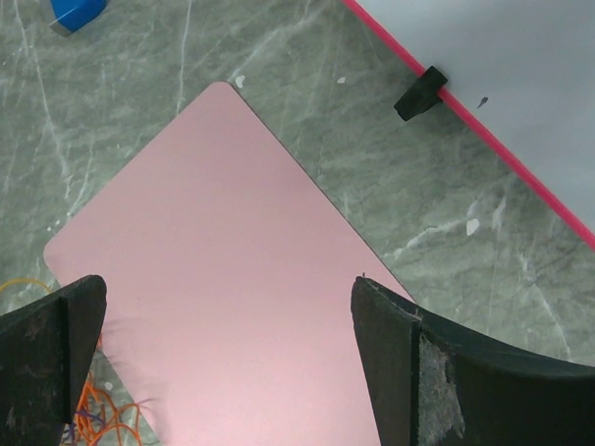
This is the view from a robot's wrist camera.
(1) To reach the blue eraser from the image centre, should the gripper move towards or away from the image's right edge?
Solution: away from
(2) If someone looks at this photo as it is, which side, right or left, should they search for the blue eraser?
Solution: left
